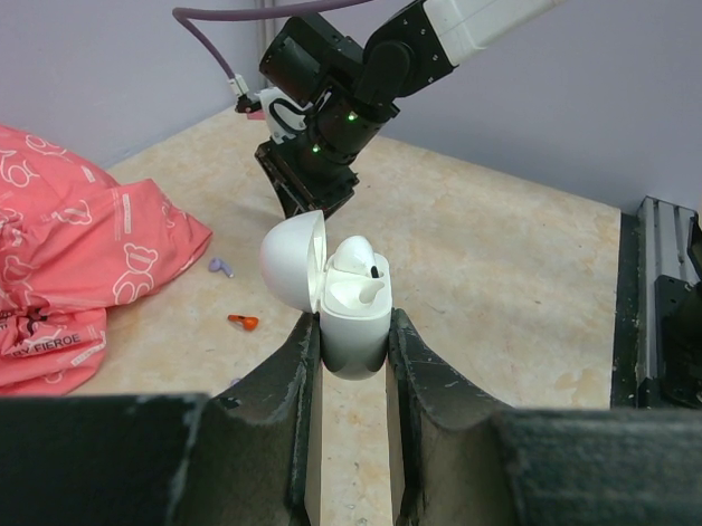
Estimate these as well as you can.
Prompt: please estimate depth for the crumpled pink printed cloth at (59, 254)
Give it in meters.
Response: About 0.412 m.

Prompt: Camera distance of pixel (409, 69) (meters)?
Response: About 0.336 m.

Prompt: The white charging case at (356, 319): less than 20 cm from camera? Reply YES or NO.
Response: YES.

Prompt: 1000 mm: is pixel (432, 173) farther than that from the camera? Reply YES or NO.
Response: NO.

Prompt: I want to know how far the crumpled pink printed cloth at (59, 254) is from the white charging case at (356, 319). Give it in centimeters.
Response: About 40.7 cm.

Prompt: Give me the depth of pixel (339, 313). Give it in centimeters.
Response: About 11.6 cm.

